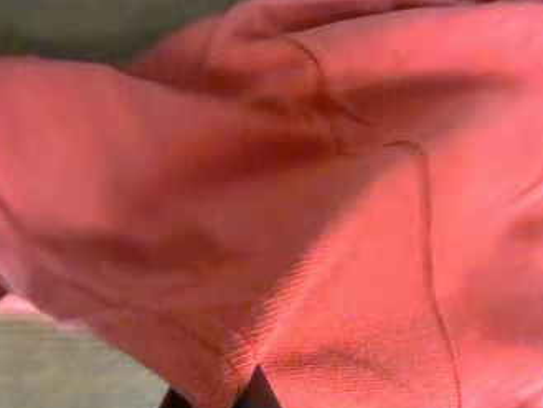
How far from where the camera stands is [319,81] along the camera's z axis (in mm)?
218

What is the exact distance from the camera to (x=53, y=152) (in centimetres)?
17.2

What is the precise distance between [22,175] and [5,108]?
2.3 cm

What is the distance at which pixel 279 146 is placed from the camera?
0.689 ft

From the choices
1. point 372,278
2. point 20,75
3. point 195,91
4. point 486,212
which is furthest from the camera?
point 486,212

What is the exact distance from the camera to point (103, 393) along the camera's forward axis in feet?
0.643

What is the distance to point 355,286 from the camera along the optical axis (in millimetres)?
221

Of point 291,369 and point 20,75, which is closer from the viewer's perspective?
point 20,75

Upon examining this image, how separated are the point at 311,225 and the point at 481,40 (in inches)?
4.74

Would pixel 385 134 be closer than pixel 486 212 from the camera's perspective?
Yes

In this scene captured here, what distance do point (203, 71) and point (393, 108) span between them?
8.4 cm

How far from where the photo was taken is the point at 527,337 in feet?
0.834

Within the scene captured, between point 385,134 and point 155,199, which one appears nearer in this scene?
point 155,199

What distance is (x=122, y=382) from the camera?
0.199 meters

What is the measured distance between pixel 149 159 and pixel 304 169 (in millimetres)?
63

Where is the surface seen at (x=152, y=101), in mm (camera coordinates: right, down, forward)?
(-43, -36, 187)

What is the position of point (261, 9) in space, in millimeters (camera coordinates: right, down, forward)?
(-4, -79, 215)

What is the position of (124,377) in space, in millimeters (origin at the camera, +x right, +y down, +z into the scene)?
(-56, 65, 199)

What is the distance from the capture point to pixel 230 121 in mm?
200

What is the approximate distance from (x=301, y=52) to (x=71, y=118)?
0.093m

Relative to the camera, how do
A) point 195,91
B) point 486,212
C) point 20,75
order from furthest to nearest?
point 486,212 > point 195,91 > point 20,75

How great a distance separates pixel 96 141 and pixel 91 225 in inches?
1.13

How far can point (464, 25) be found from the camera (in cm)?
24.3
